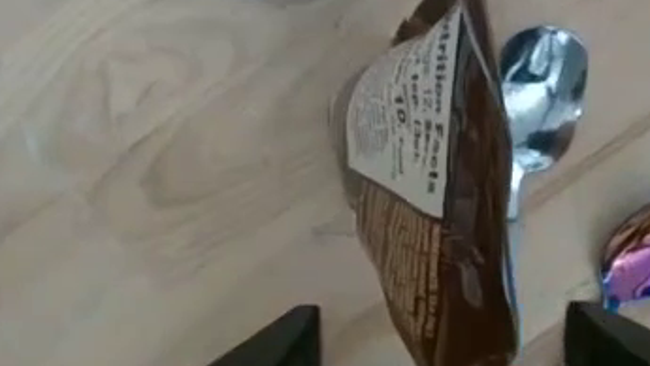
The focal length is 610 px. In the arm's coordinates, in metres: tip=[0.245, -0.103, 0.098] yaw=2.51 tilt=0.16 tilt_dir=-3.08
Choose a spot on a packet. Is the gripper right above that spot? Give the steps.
Packet: pixel (421, 136)
Where the gripper would land: (438, 321)
Gap right in the image: about -0.003 m
Gap up in the image: about 0.033 m
Image right, in the arm's axes = (cos(yaw), sin(yaw)) = (cos(2.51), sin(2.51)) = (-0.807, 0.590)
Image up, in the arm's axes = (-sin(yaw), cos(yaw)) = (-0.590, -0.807)
Move = gap right * image right + gap up * image up = -0.003 * (-0.807, 0.590) + 0.033 * (-0.590, -0.807) = (-0.017, -0.028) m
Target = tip + move = (0.245, -0.103) + (-0.017, -0.028) = (0.228, -0.131) m
Distance to move = sqrt((-0.017)^2 + (-0.028)^2) = 0.033 m
Lined up (within 0.02 m)? 0.033 >= 0.02, so no
